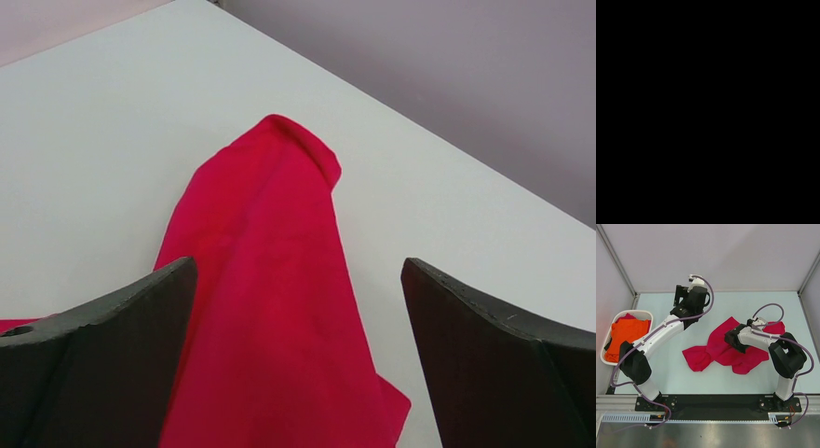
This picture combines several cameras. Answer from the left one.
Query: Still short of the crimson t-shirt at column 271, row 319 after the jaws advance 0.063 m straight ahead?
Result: No.
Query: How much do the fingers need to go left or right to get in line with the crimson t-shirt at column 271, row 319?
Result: Left 0.020 m.
